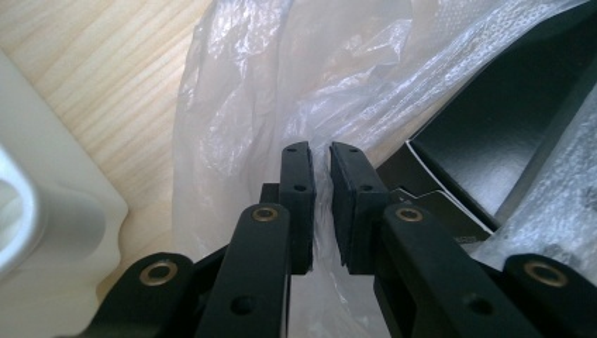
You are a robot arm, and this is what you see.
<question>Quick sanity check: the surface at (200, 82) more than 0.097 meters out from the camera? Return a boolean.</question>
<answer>True</answer>
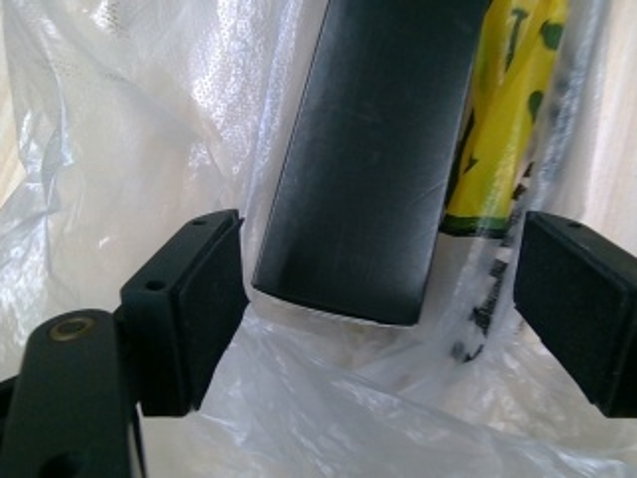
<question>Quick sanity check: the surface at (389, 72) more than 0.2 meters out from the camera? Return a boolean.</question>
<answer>False</answer>
